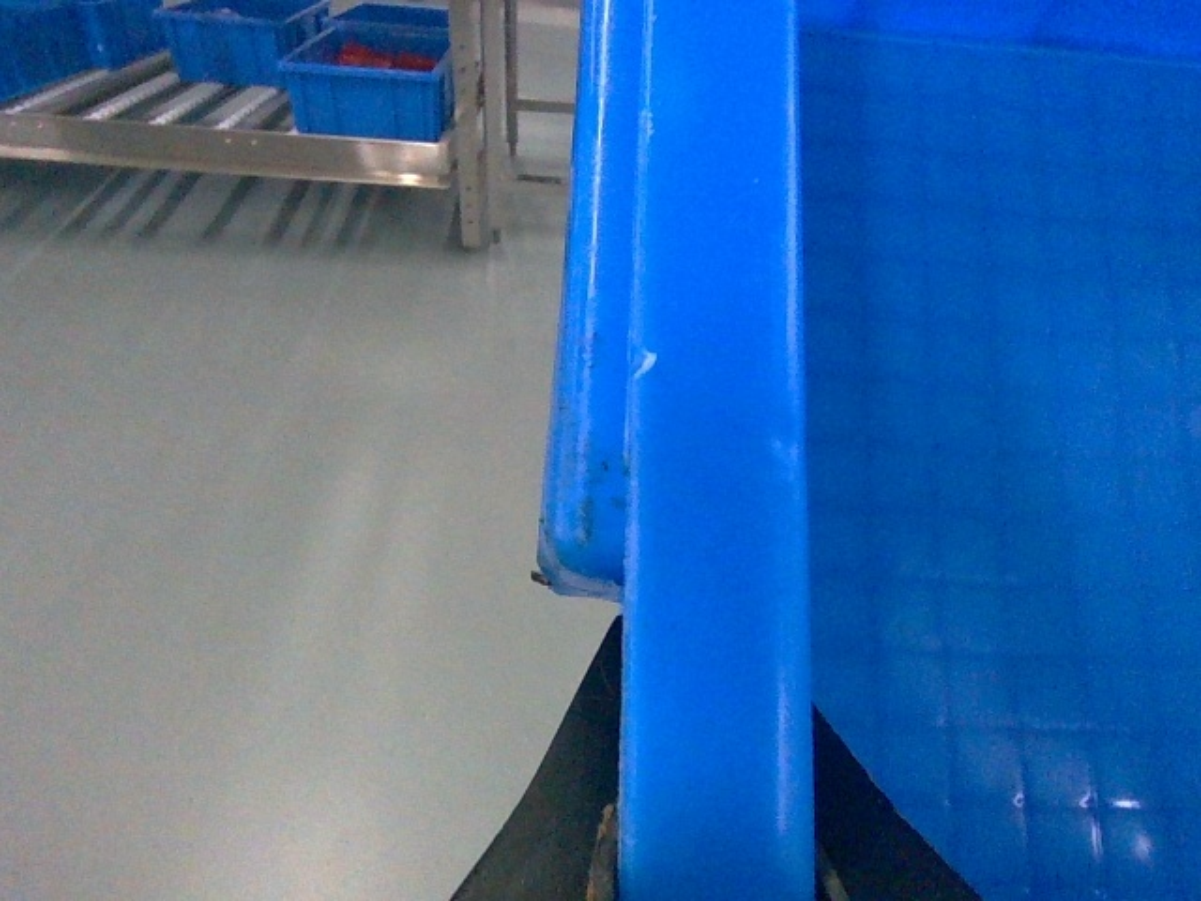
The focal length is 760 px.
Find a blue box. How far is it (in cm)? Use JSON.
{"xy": [366, 91], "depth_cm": 166.1}
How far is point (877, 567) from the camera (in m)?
0.231
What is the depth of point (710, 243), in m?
0.071
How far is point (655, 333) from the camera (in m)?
0.069
